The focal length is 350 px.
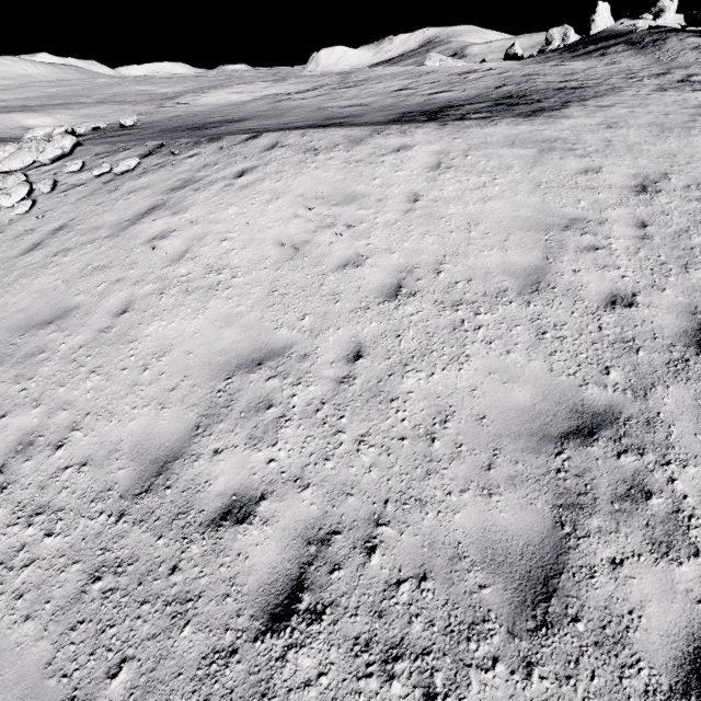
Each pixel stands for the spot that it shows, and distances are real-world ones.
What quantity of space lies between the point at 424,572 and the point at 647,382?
3460 mm

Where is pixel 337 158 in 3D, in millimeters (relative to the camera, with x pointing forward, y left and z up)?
(8344, 300, 4576)

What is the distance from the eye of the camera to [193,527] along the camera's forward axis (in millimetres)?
3699

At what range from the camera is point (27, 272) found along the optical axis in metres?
7.20

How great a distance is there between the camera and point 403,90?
19.8 metres

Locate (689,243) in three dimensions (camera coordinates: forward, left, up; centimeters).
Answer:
(594, -575, 181)

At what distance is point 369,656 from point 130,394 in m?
4.20

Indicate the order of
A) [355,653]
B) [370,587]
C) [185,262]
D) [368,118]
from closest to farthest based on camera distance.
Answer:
[355,653]
[370,587]
[185,262]
[368,118]

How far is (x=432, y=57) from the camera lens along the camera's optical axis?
85.6 ft

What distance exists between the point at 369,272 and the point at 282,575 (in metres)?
4.46

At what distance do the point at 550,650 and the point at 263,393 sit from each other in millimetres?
3746

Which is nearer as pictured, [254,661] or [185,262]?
[254,661]

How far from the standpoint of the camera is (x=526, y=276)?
218 inches

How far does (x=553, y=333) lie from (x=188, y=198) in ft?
25.7

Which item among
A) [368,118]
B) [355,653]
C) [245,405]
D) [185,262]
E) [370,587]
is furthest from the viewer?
[368,118]

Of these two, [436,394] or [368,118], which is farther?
[368,118]

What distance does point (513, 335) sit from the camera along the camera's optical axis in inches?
190

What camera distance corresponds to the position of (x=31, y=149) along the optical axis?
11.2 metres

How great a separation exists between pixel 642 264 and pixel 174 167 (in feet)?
34.5

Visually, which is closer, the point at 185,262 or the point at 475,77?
the point at 185,262

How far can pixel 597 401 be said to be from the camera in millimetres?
4082

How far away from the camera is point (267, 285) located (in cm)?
597

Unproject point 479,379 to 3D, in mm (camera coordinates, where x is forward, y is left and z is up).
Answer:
(4418, -1622, -366)
